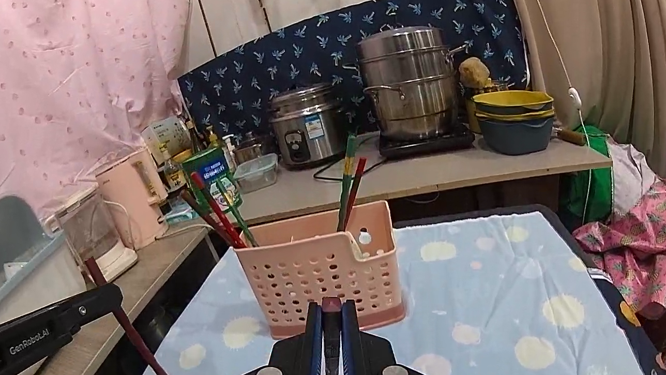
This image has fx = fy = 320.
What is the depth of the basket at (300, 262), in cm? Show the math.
Physical size: about 17.9 cm
Edges: (252, 289), (396, 260)
Size in pixels = sqrt((396 - 252)^2 + (289 - 260)^2) = 147 px
Depth = focal length * physical size / size in pixels = 320 * 17.9 / 147 = 39.0 cm
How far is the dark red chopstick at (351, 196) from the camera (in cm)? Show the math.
Physical size: about 8.2 cm
Edges: (342, 229), (363, 157)
Size in pixels = sqrt((363 - 342)^2 + (229 - 157)^2) = 75 px
Depth = focal length * physical size / size in pixels = 320 * 8.2 / 75 = 35.0 cm
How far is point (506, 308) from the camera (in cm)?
35.8
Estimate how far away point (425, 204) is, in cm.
79.8
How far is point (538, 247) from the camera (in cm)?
43.9
